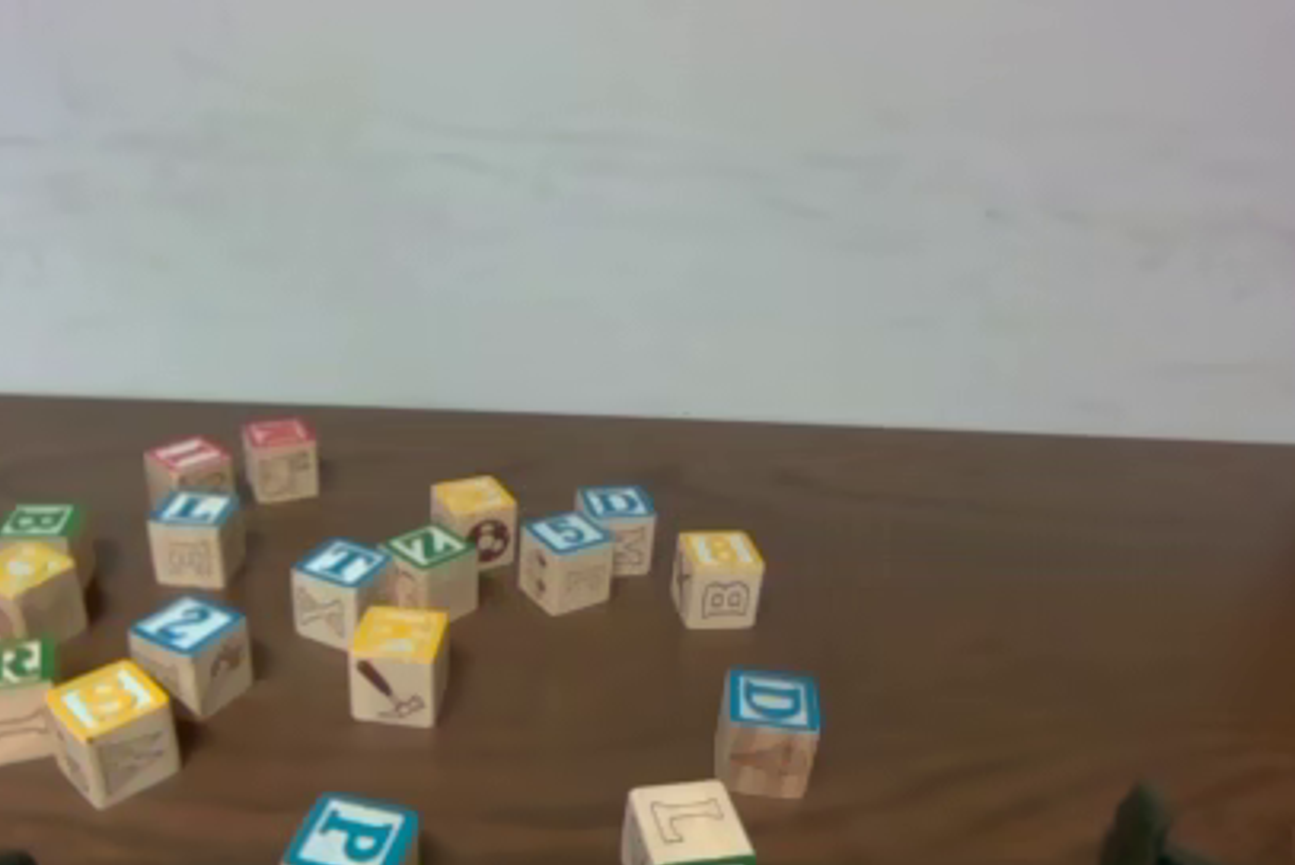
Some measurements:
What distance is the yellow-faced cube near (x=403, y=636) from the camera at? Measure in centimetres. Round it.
36 cm.
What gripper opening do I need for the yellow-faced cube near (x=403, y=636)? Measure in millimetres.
32 mm.
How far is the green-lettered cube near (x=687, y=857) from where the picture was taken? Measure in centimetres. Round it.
28 cm.
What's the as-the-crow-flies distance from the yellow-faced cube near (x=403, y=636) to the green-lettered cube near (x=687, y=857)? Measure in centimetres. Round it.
13 cm.
